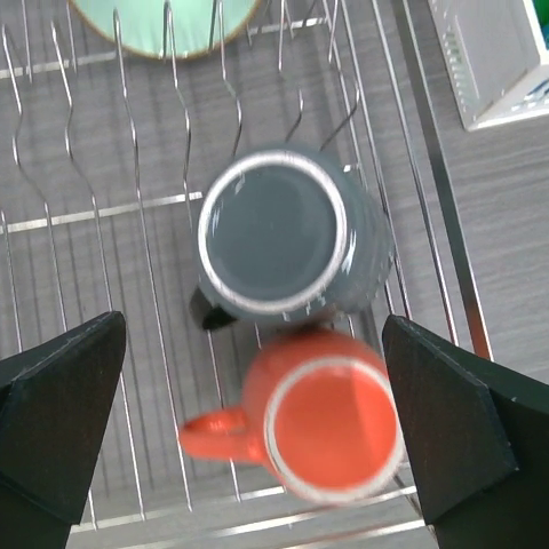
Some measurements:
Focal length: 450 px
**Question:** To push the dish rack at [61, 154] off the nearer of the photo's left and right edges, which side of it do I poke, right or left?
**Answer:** right

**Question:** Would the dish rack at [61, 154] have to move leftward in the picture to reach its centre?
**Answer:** no

